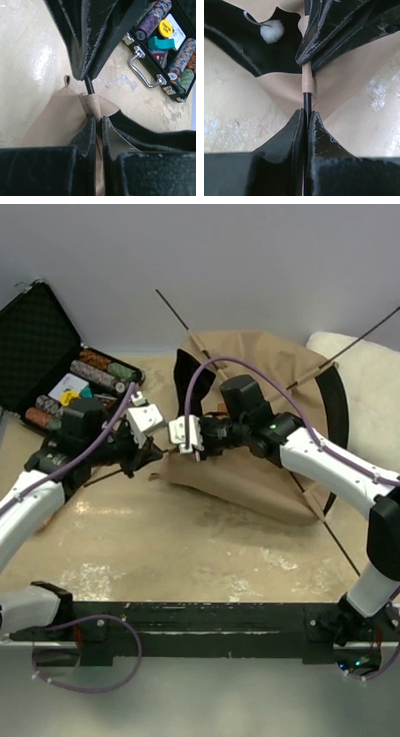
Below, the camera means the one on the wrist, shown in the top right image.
<question>Compare the white pompom at (x=272, y=31) and the pole at (x=305, y=102): which is nearer the fingertips? Tell me briefly.</question>
<answer>The pole, it's closer.</answer>
<question>How far does the tan sleeve at (x=307, y=78) lie from the point of view of this shot? Roughly is fine. Tell me briefly.</question>
<answer>Roughly 14 cm.</answer>
